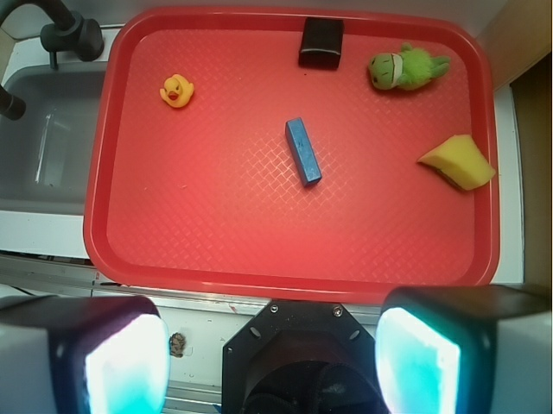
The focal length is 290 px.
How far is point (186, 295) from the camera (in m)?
0.299
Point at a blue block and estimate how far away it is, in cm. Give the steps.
Position in the image: (302, 151)
Endpoints: (291, 120), (313, 184)
Span in the image = √((313 - 291)² + (184 - 120)²) = 68 px
True span ≈ 6.7 cm
Distance = focal length · true span / span in the image = 290 · 6.7 / 68 = 28.6 cm
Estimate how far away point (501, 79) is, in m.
0.288
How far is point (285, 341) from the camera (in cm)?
25.6
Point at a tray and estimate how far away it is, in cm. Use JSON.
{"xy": [285, 268], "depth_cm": 29.7}
